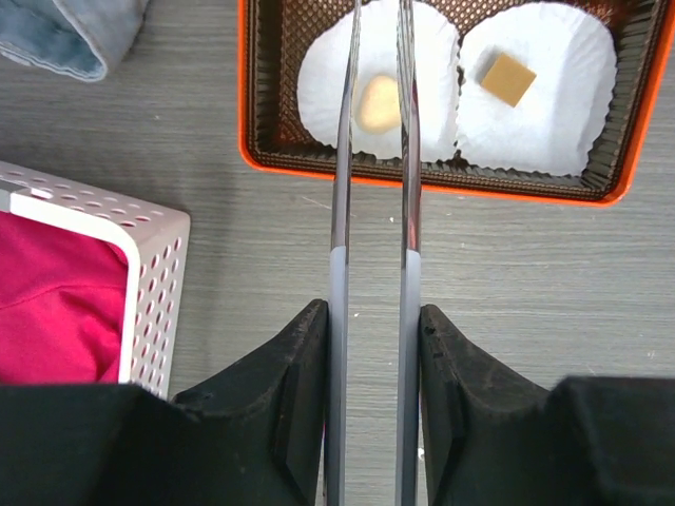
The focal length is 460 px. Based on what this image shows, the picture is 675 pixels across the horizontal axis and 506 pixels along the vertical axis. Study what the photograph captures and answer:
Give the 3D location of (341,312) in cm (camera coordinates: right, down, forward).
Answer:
(0.1, 1.8, 13.7)

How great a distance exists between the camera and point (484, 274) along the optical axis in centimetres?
30.0

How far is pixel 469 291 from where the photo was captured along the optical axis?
0.999 ft

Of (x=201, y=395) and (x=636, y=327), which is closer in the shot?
(x=201, y=395)

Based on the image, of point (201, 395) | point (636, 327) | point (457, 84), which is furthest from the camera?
point (636, 327)

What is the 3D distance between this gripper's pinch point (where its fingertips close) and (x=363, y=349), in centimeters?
18.8

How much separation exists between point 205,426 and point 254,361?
0.046 m

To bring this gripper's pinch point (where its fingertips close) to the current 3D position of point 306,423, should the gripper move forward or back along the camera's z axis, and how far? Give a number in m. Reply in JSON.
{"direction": "back", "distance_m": 0.039}

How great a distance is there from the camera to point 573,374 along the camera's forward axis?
12.38 inches

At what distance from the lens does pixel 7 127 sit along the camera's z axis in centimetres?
30.9

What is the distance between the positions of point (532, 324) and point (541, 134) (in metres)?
0.130

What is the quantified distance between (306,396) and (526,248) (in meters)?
0.228

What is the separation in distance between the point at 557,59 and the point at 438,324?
0.675 feet

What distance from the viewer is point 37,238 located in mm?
271

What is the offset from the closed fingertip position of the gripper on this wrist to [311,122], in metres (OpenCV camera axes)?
(-0.026, -0.095, 0.121)

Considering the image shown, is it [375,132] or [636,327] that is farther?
[636,327]

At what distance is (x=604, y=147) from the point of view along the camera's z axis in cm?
23.2

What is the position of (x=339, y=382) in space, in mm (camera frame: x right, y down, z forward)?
(1, 37, 132)

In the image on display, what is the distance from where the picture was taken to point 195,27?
27.4cm

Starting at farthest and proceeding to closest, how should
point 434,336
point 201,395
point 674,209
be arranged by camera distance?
point 674,209 → point 434,336 → point 201,395

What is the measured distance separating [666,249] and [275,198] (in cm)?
25.7

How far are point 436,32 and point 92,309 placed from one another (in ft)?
0.823

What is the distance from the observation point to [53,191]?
0.279m

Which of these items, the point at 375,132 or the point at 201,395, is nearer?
the point at 201,395

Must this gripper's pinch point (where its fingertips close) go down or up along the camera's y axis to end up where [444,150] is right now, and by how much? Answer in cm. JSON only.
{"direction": "up", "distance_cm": 7.7}

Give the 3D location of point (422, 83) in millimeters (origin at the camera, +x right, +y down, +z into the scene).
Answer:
(48, -95, 252)

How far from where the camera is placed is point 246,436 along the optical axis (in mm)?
63
